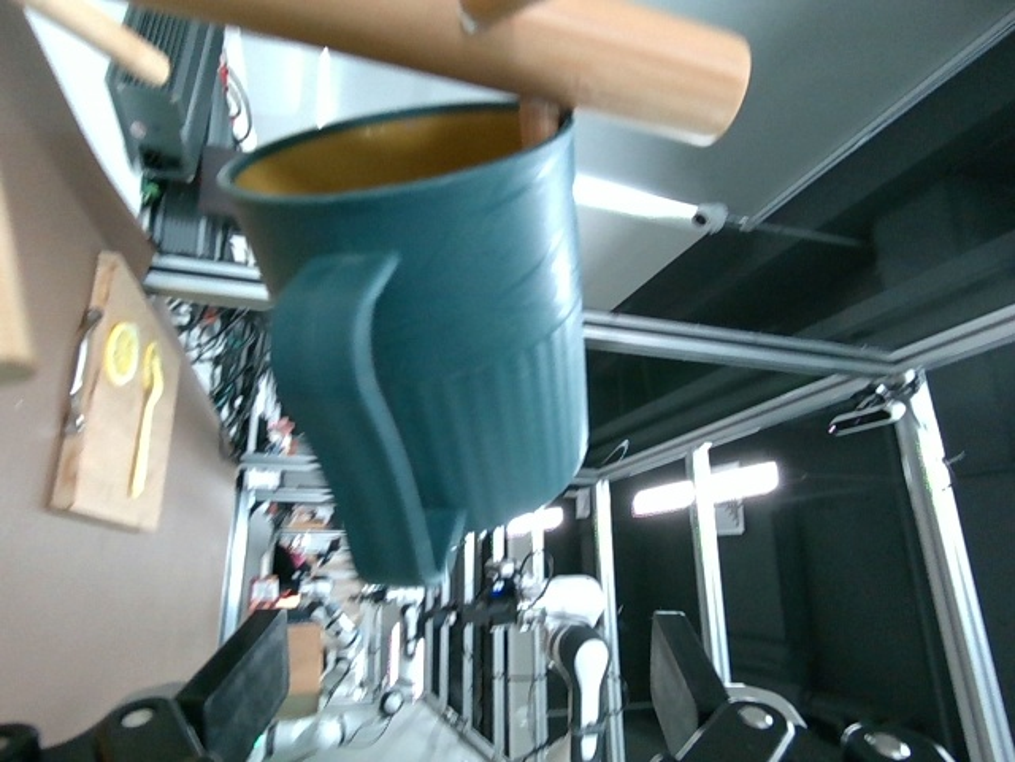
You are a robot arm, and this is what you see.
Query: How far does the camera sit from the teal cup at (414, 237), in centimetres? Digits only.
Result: 12.3
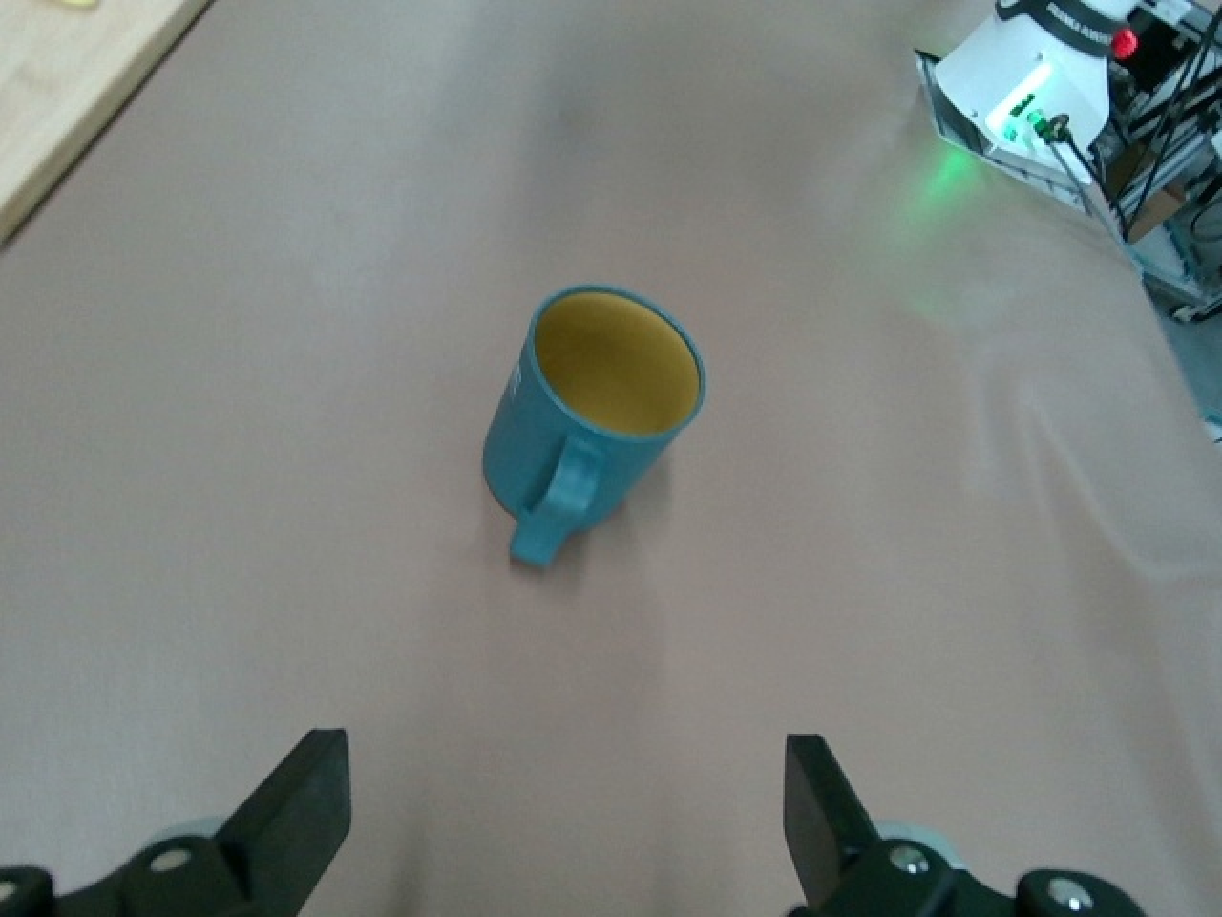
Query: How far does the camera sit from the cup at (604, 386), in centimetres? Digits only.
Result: 36.7
